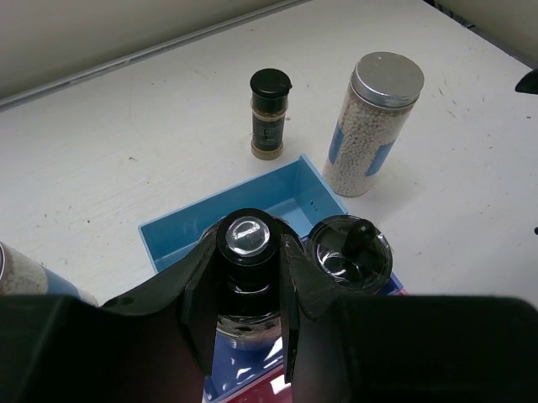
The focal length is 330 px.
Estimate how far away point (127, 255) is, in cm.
34.2
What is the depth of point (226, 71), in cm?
48.8
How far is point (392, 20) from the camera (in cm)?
56.6
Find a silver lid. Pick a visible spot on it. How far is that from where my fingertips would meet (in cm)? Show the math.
Where the fingertips would meet: at (250, 241), depth ≈ 14.9 cm
Silver lid: at (387, 79), depth ≈ 26.7 cm
Ahead = object depth - fingertip depth = 26.7 - 14.9 = 11.8 cm
Right of the fingertips ≈ 10.7 cm
Down from the fingertips ≈ -11.9 cm
Total distance = √(ahead² + right² + down²) = √(11.8² + 10.7² + (-11.9)²) = 19.9 cm
